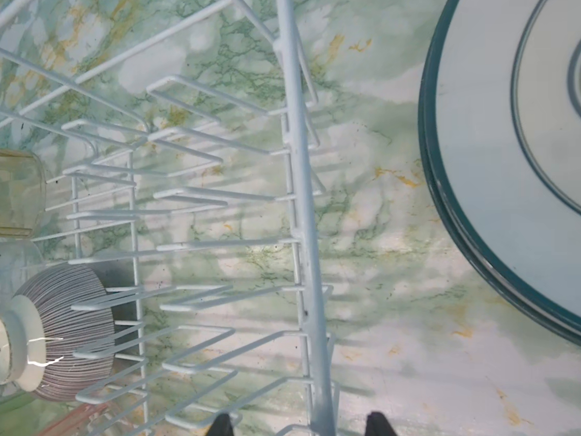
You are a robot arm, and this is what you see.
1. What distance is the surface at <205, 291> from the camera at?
About 270 mm from the camera.
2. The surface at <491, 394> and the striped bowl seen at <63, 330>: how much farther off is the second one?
Something like 94 mm.
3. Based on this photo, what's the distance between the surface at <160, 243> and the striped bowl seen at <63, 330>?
Best guess: 92 mm.
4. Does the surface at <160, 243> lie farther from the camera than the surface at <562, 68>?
yes
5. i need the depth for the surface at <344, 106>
Its depth is about 213 mm.
